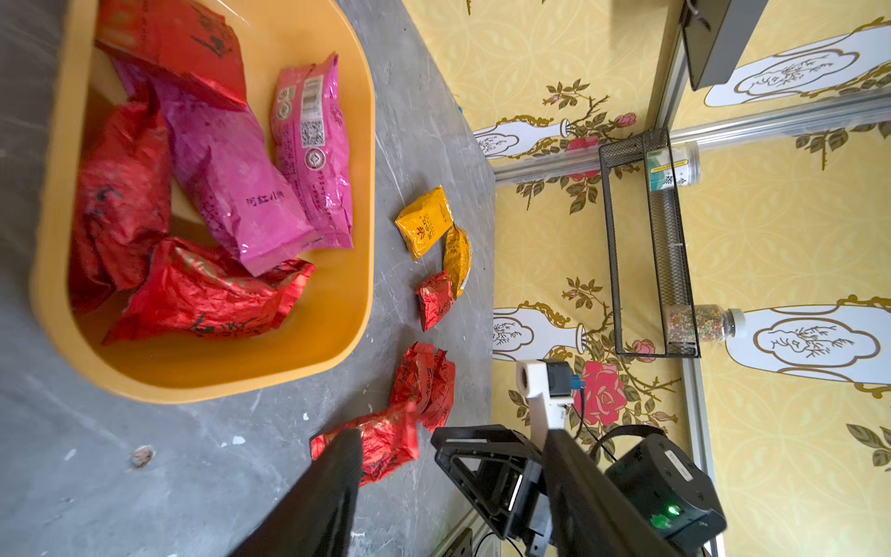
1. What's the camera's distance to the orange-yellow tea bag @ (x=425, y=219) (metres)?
0.410m.
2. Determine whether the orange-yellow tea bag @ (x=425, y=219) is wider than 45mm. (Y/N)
Y.
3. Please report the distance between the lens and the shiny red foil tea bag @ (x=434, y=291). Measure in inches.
16.6in.
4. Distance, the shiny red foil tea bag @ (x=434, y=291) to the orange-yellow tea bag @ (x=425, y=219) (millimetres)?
91mm.
